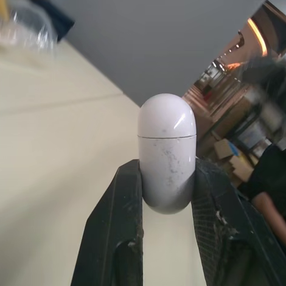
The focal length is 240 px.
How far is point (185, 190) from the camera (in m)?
0.08
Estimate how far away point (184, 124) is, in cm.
7.8
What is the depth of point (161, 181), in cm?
8.0
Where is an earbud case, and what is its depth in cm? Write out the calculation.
Pixel: (167, 152)
Opposite edges: (167, 93), (167, 213)
Apparent size = 213 - 93 = 120 px
Actual size ~ 4.2 cm
Distance from the camera = focal length * actual size / apparent size = 240 * 4.2 / 120 = 8.4 cm
